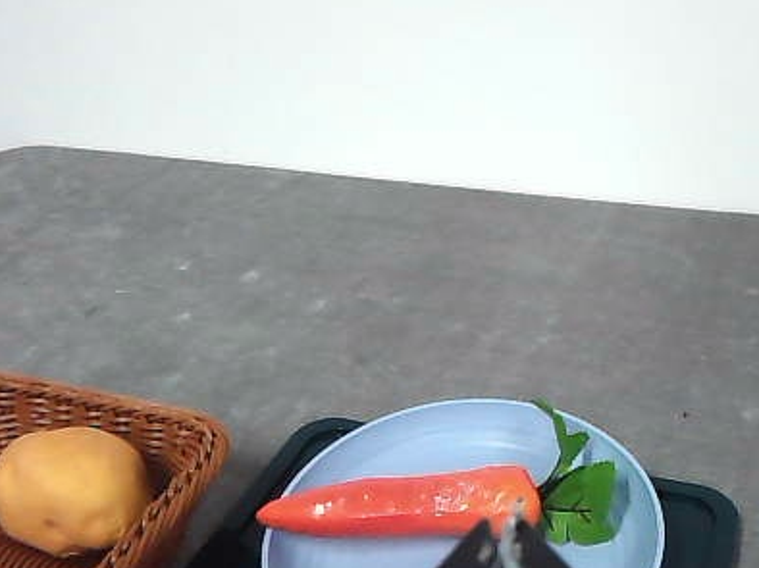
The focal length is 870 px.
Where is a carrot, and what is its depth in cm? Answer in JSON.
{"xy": [436, 503], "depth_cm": 43.0}
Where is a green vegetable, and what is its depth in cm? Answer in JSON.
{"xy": [576, 493], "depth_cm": 45.0}
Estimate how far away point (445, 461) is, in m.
0.50
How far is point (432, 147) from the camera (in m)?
0.82
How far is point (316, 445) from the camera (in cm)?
53.0
